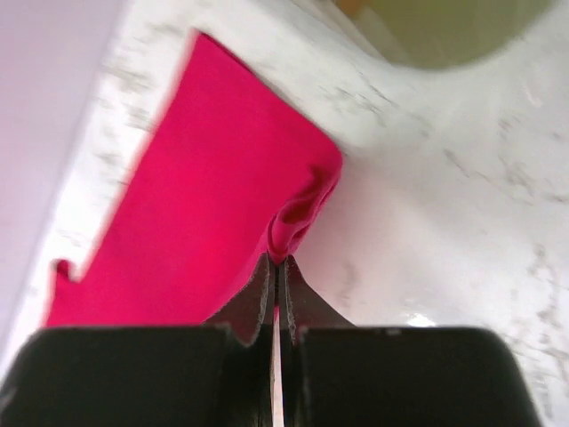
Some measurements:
| camera range to the spot at pixel column 329, row 140 | 25 centimetres |
| camera range to the spot at pixel column 325, row 322 | 8 centimetres |
| camera range to the spot at pixel column 320, row 30 | 25 centimetres |
| camera range to the spot at pixel column 66, row 247 | 51 centimetres |
| camera range to the spot at pixel column 235, row 233 | 31 centimetres |
